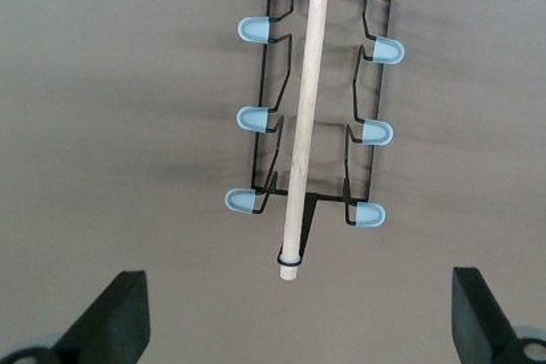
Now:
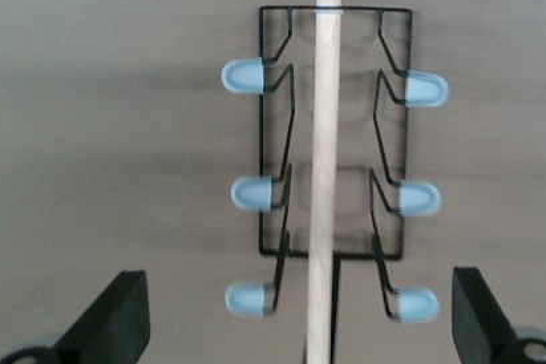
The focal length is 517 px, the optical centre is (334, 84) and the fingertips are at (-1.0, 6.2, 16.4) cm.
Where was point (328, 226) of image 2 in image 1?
[307, 144]
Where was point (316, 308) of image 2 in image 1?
[293, 203]
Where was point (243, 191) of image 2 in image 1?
[246, 116]
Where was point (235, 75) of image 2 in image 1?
[247, 28]
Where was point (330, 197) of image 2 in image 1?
[310, 120]
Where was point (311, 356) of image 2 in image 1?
[286, 243]
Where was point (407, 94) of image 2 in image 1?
[374, 53]
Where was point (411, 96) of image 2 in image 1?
[376, 54]
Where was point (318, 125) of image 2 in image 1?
[305, 67]
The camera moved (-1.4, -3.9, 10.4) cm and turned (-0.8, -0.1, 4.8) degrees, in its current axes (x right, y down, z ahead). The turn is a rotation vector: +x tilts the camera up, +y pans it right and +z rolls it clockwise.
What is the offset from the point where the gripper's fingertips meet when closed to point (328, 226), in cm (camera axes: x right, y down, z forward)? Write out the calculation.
Match in image 1: (307, 144)
Lens distortion: small
With the camera's turn undone = (307, 144) rotated by (0.8, 0.1, -4.8) degrees = (313, 139)
Disparity in y = 139 − 226 = -87 px
Pixels from centre = 139 − 84 = 55 px
Depth = (focal length × move down − pixels from centre × move ahead) / disparity = (517 × (-3.9) − 55 × 10.4) / (-87) = (-2016.3 − 572) / (-87) = -2588.3 / (-87) = 29.8 cm
Right of the camera = (x − centre x) × depth / focal length = (328 − 334) × 29.8 / 517 = -0.3 cm
Down from the camera = (y − centre y) × depth / focal length = (226 − 84) × 29.8 / 517 = 8.2 cm
Offset = (right, down, depth) − fingertips = (-0.3, 8.2, 29.8) − (-1.0, 6.2, 16.4) = (0.7, 2.0, 13.4) cm
Between the fingers? no
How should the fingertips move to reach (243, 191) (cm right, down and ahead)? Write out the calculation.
Match in image 1: (246, 116)
Lens distortion: small
With the camera's turn undone = (246, 116) rotated by (0.8, 0.1, -4.8) degrees = (250, 116)
Disparity in y = 116 − 191 = -75 px
Pixels from centre = 116 − 84 = 32 px
Depth = (focal length × move down − pixels from centre × move ahead) / disparity = (517 × (-3.9) − 32 × 10.4) / (-75) = (-2016.3 − 332.8) / (-75) = -2349.1 / (-75) = 31.3 cm
Right of the camera = (x − centre x) × depth / focal length = (243 − 334) × 31.3 / 517 = -5.5 cm
Down from the camera = (y − centre y) × depth / focal length = (191 − 84) × 31.3 / 517 = 6.5 cm
Offset = (right, down, depth) − fingertips = (-5.5, 6.5, 31.3) − (-1.0, 6.2, 16.4) = (-4.5, 0.3, 14.9) cm
Between the fingers? no
